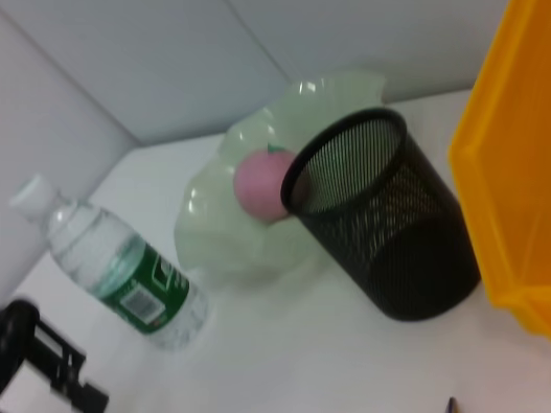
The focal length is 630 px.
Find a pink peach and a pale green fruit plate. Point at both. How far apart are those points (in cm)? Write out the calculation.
Pink peach: at (263, 183), depth ≈ 52.5 cm
Pale green fruit plate: at (231, 228), depth ≈ 57.1 cm
Difference across the image ≈ 4.9 cm
Depth difference = 57.1 - 52.5 = 4.6 cm
Distance = sqrt(difference across the image^2 + depth difference^2) = sqrt(4.9^2 + 4.6^2) = 6.7 cm
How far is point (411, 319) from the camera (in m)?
0.383
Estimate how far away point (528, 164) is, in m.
0.295
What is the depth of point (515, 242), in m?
0.281
